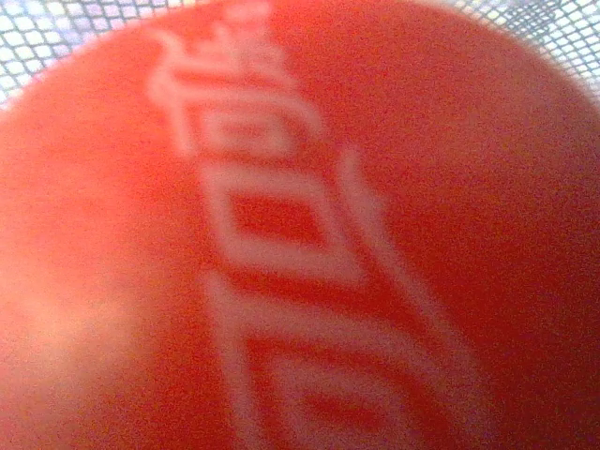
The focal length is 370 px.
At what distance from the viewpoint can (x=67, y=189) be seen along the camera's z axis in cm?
8.6
